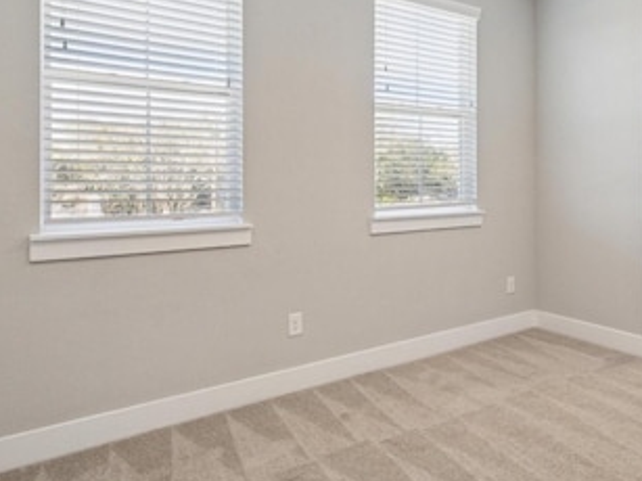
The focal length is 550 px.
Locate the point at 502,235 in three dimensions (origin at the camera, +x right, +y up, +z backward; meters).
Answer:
(1.36, 0.04, -3.91)

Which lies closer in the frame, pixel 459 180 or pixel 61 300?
pixel 61 300

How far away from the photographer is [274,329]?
123 inches

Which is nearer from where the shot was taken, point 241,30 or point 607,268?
point 241,30

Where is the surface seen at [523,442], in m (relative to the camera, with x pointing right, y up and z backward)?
(0.92, -0.89, -2.44)

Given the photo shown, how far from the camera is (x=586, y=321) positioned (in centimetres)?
373

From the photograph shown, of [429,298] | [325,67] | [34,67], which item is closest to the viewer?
[34,67]

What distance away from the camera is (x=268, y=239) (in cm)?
305

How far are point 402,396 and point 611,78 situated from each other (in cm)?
246

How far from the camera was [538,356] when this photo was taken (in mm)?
3475

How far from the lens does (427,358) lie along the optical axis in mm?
3592

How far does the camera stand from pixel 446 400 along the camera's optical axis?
294cm

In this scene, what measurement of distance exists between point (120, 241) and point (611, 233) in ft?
9.69

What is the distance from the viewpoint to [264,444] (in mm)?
2648

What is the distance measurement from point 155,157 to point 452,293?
207cm

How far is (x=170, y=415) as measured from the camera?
2.90 m

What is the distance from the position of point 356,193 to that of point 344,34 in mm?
941

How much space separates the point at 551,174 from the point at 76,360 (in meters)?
3.15

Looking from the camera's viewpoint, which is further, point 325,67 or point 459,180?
point 459,180

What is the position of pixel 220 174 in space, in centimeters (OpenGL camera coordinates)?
(-48, 35, -294)

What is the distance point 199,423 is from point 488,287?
207 cm

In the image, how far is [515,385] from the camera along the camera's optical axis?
305 centimetres

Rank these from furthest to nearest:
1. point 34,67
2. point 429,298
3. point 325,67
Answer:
point 429,298
point 325,67
point 34,67
